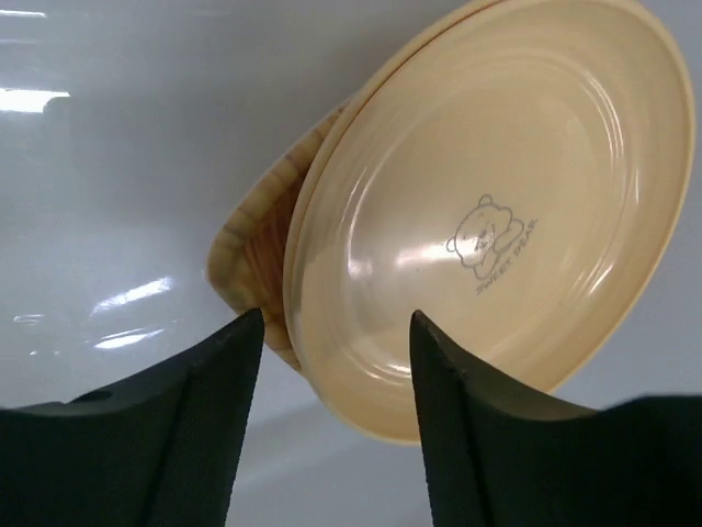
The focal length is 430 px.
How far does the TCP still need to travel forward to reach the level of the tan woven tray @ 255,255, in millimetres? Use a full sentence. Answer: The tan woven tray @ 255,255 lies ahead of the gripper tips, along the gripper axis, by 13mm.
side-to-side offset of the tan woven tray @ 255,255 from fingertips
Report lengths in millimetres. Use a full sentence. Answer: I need to move sideways to line up with the tan woven tray @ 255,255, and the move is 26mm to the left.
